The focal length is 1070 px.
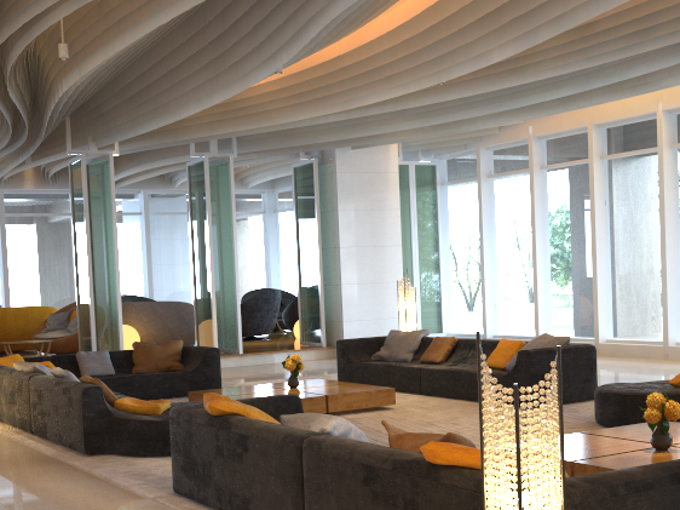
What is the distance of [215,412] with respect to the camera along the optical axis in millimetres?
6307

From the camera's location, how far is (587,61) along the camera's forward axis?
1167 centimetres

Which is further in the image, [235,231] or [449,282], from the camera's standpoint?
[449,282]

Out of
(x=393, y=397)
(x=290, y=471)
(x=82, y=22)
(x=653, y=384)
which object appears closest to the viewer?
(x=290, y=471)

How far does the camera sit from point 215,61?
472 inches

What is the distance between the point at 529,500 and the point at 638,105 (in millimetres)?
13250

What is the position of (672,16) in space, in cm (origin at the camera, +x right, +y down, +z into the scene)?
(313, -224, 1027)

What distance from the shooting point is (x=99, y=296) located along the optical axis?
17.0 meters

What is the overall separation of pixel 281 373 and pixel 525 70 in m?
5.90

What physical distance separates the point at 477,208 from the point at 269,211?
25.8 feet

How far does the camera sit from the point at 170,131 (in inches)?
634

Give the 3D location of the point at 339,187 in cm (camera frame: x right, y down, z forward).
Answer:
(-1, -113, 1811)

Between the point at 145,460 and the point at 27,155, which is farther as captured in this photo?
the point at 27,155

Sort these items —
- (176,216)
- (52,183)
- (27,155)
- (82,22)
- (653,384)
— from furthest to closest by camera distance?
(176,216), (52,183), (27,155), (82,22), (653,384)

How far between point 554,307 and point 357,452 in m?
13.0

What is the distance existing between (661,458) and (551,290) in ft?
37.3

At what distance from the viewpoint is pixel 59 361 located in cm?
1285

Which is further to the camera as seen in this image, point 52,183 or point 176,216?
point 176,216

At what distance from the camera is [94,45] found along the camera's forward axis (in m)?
10.2

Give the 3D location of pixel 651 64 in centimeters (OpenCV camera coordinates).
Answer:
(346, -210, 1207)

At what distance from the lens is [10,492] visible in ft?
24.0

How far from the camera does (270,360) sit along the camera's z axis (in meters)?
17.7

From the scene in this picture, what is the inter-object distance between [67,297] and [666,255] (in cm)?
1348
